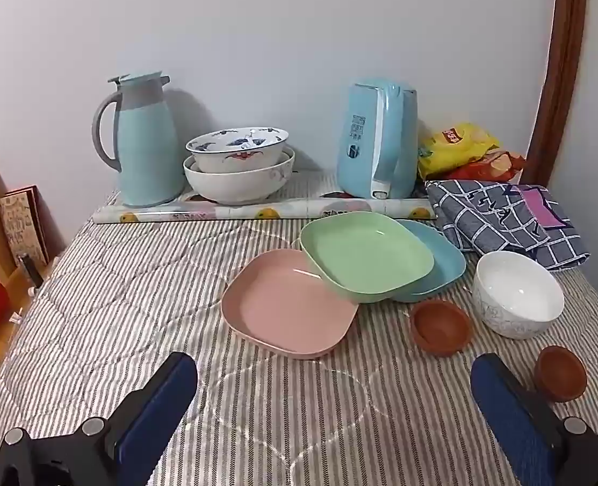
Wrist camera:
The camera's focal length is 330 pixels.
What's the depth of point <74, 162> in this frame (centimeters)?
64.1cm
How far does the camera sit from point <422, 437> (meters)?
0.243m
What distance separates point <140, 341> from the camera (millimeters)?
337mm
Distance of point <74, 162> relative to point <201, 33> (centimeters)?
41.8cm
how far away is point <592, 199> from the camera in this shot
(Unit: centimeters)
48.3cm
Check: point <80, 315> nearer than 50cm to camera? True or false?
true
